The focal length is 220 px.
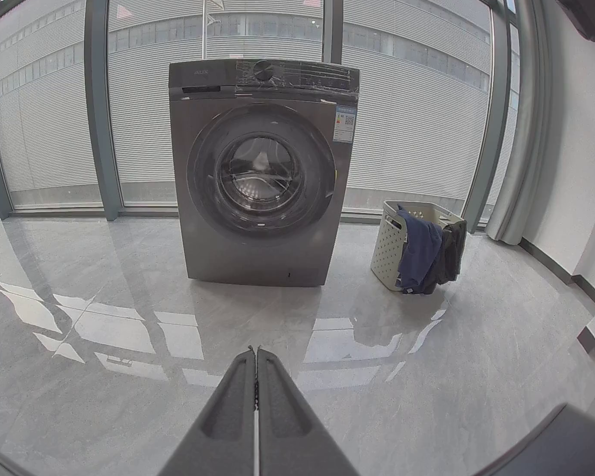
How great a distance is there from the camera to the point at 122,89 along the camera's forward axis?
0.99 metres

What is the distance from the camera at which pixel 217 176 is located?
2.242ft

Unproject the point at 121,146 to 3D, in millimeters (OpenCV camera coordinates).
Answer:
(-1176, -640, 1165)

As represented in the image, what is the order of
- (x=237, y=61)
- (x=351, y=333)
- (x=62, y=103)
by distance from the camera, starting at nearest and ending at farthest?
(x=237, y=61)
(x=351, y=333)
(x=62, y=103)

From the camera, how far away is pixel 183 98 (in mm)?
547

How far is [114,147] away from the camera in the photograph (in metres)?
1.15

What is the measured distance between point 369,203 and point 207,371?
154.4 cm

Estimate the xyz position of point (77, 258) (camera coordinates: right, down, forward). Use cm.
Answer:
(-116.0, 12.1, 84.4)

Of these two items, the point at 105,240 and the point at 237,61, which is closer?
the point at 237,61

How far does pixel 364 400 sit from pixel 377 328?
29.9 centimetres

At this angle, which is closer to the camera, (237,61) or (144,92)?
(237,61)

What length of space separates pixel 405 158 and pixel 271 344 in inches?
61.42

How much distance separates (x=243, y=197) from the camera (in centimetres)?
76.1

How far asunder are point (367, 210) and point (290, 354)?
4.360 ft

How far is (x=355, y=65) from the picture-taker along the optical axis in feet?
4.00

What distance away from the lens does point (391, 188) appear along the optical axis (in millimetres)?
1680

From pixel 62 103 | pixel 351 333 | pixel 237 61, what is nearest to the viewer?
pixel 237 61

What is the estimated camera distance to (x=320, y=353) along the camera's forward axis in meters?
0.69

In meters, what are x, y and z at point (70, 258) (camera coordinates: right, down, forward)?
(-1.216, 0.118, 0.830)

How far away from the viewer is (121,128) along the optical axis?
1.11 m

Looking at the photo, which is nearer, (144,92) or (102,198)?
(144,92)

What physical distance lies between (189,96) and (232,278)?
69.2cm

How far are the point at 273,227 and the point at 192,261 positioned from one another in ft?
1.19
